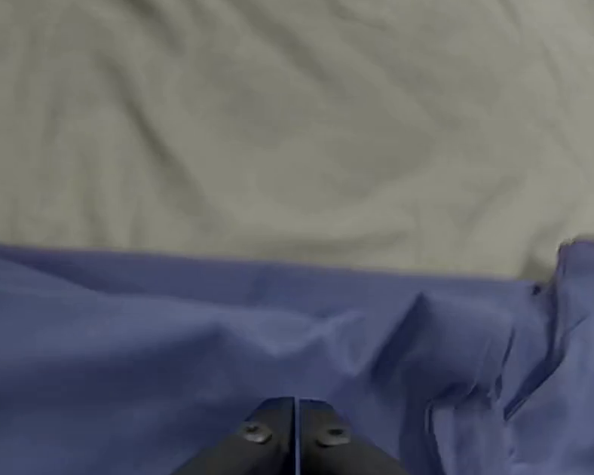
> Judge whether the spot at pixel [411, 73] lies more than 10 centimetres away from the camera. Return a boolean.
True
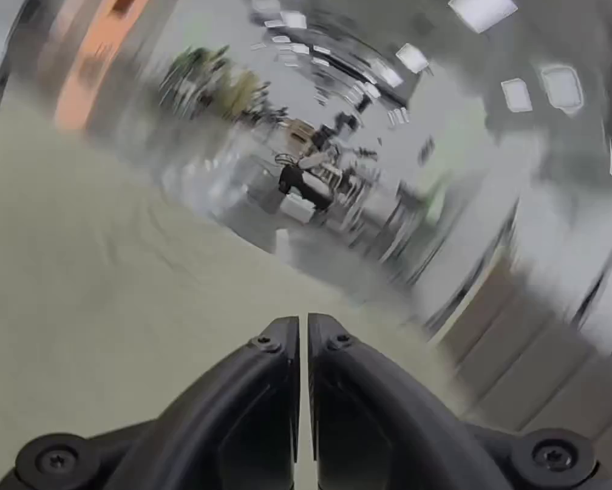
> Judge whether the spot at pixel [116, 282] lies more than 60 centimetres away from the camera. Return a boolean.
False
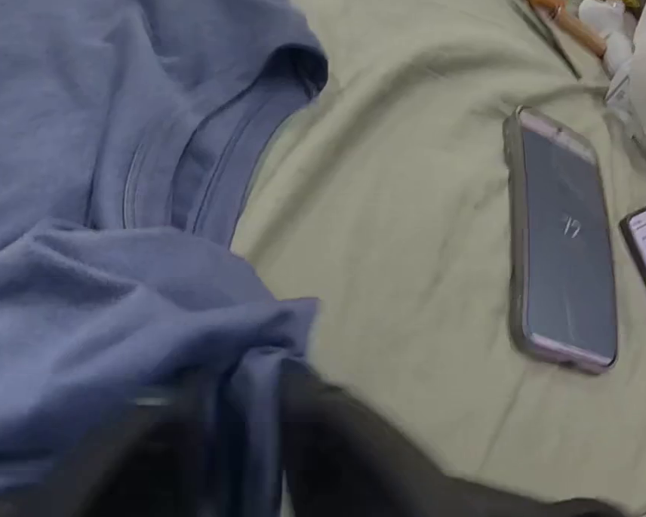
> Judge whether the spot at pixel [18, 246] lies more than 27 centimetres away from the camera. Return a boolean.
False
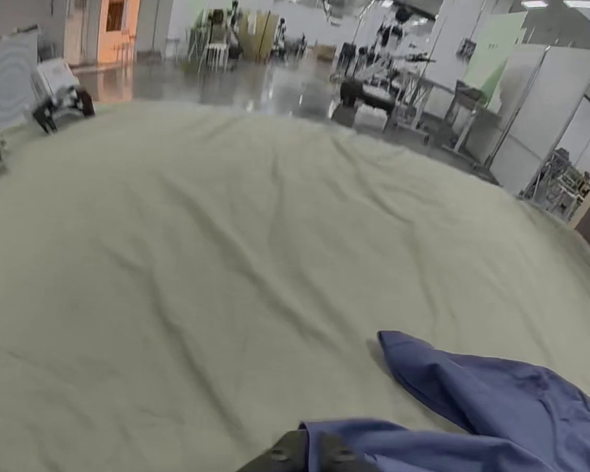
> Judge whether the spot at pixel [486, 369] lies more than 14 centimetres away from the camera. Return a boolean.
True
